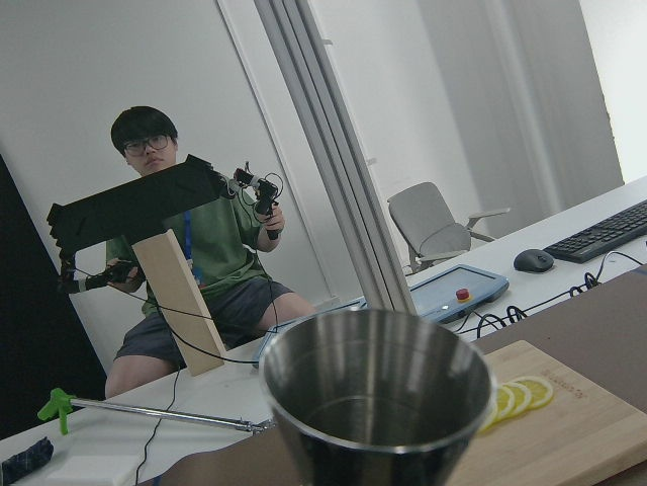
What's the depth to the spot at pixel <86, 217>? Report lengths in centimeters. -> 117.3 centimeters
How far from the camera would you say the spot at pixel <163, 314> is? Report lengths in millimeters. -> 1248 millimeters
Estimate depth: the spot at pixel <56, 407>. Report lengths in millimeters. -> 1183 millimeters
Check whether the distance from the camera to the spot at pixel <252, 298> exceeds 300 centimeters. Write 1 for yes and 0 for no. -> 0
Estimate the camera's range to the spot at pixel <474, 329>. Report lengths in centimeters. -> 95.2 centimeters
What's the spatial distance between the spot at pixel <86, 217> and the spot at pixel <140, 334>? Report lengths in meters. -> 0.486 meters
